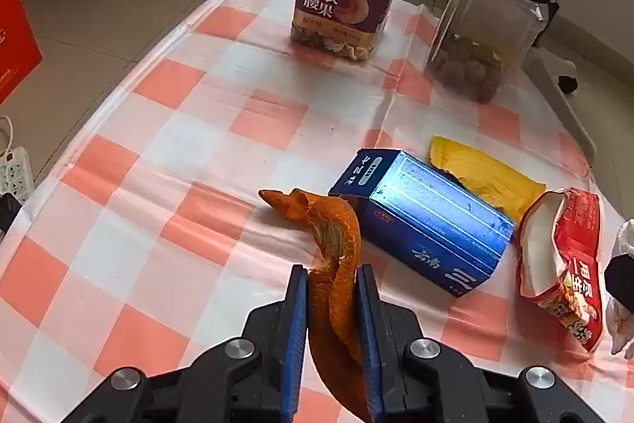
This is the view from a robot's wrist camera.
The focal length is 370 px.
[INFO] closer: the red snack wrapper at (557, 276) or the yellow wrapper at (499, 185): red snack wrapper
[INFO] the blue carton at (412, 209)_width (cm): 7
